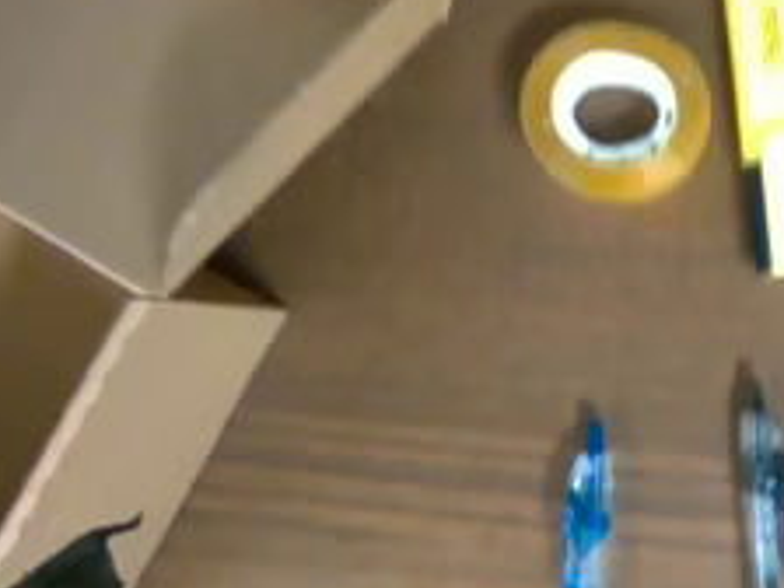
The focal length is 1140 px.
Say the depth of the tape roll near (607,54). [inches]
Estimated at 14in.

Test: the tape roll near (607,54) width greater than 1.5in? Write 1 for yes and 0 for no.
1

